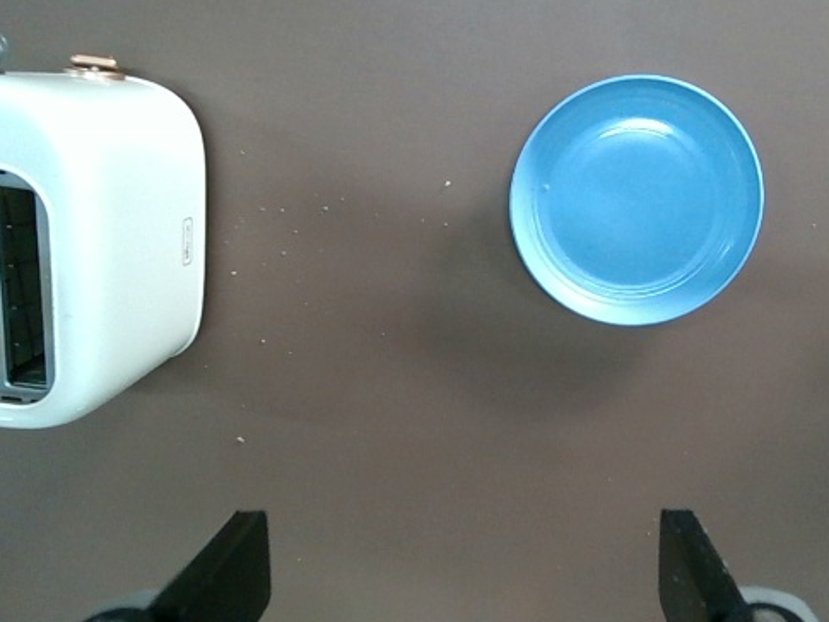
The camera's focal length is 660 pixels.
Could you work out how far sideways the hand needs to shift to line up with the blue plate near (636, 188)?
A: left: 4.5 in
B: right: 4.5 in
B
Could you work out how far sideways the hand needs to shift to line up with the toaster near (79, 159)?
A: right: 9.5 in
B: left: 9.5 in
B
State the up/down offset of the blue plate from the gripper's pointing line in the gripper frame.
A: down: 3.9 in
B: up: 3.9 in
B
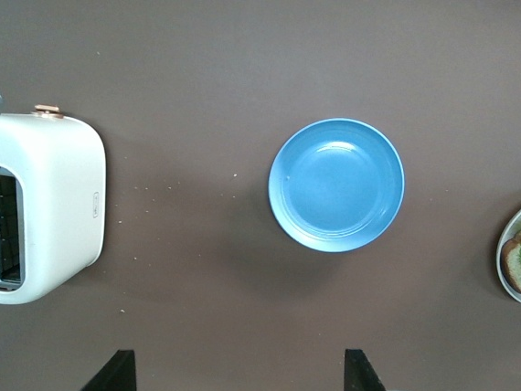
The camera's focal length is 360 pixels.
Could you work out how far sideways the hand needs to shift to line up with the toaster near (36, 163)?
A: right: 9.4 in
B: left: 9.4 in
B
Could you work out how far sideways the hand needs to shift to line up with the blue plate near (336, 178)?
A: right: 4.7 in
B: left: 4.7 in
A
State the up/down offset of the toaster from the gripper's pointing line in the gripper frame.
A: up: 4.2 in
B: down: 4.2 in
A
